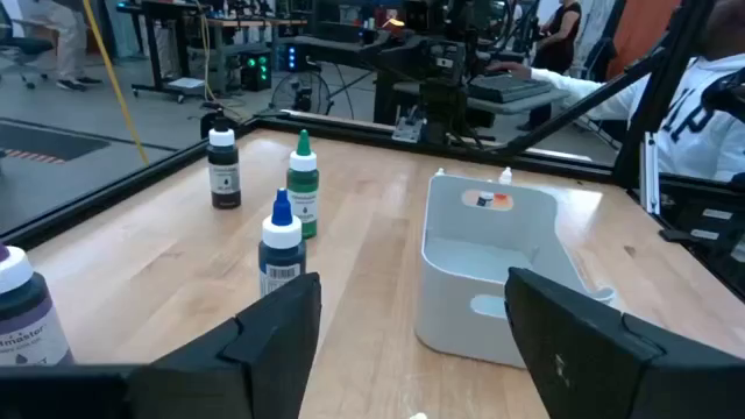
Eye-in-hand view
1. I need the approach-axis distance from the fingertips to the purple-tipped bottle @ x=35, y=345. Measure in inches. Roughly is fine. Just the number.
3
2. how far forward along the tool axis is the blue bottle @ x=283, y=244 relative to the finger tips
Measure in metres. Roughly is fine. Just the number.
0.14
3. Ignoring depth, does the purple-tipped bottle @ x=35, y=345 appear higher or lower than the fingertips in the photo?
Lower
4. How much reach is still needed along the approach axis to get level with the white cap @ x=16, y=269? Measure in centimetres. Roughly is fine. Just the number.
8
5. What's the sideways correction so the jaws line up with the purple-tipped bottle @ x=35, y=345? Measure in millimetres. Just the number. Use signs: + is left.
210
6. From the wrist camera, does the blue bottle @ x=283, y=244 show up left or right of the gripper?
left
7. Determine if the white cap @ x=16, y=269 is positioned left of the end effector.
Yes
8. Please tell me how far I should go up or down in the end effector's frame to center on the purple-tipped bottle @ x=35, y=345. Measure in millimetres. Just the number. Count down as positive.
92
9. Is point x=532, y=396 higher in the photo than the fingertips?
No
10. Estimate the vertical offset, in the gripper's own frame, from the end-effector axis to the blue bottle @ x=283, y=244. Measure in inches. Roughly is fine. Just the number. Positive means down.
2
